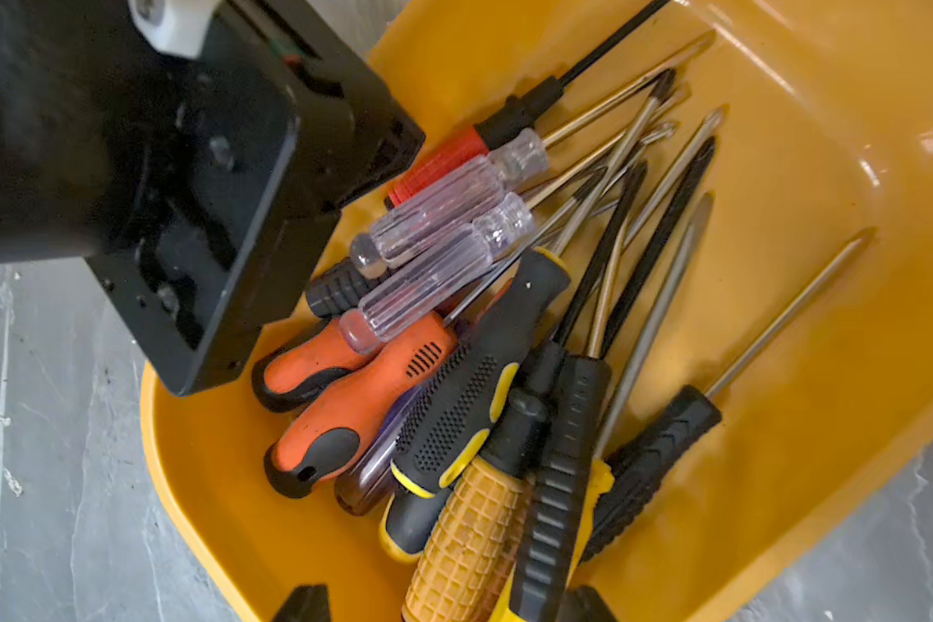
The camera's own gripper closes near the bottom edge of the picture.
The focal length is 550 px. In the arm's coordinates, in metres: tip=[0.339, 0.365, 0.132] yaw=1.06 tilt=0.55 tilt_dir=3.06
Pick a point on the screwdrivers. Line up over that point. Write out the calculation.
Screwdrivers: pixel (490, 393)
Going straight down, the gripper lands at: (489, 482)
Offset right in the picture: about 0.001 m
Offset up in the picture: about 0.026 m
Picture right, in the arm's axes = (cos(yaw), sin(yaw)) = (cos(1.06), sin(1.06)) = (0.489, 0.872)
Picture up, in the arm's axes = (-sin(yaw), cos(yaw)) = (-0.872, 0.489)
Move = offset right * picture right + offset up * picture up = 0.001 * (0.489, 0.872) + 0.026 * (-0.872, 0.489) = (-0.022, 0.014) m
New position = tip + move = (0.339, 0.365) + (-0.022, 0.014) = (0.317, 0.379) m
Length of the move = sqrt((-0.022)^2 + 0.014^2) = 0.026 m
Lined up already (within 0.02 m)? 0.026 >= 0.02, so no
